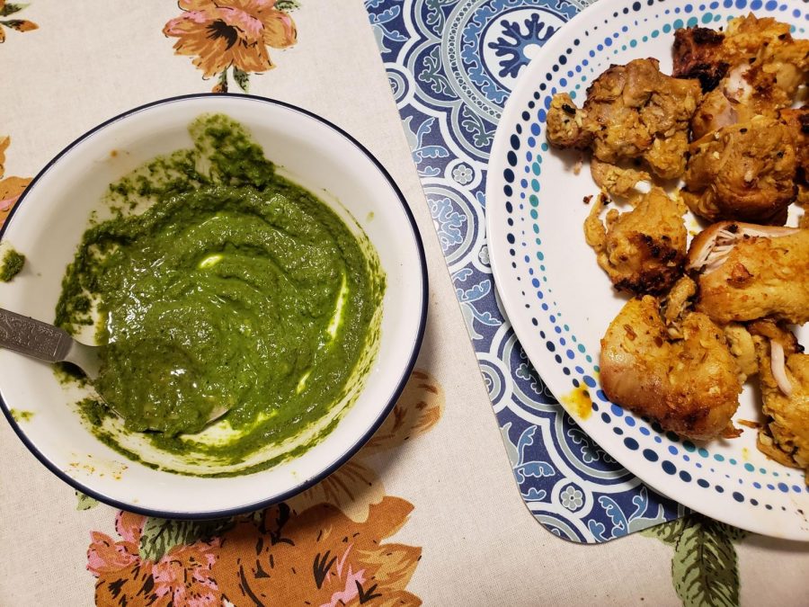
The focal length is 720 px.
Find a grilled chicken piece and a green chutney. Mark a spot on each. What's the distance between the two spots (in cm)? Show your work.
Grilled chicken piece: at (630, 118), depth ≈ 29.2 cm
Green chutney: at (220, 298), depth ≈ 27.6 cm
Offset in the image plane ≈ 17.9 cm
Depth offset = 29.2 - 27.6 = 1.6 cm
Total distance = √(offset in the image plane² + depth offset²) = √(17.9² + 1.6²) = 18.0 cm
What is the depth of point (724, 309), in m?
0.28
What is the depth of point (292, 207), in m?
0.27
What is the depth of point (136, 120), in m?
0.24
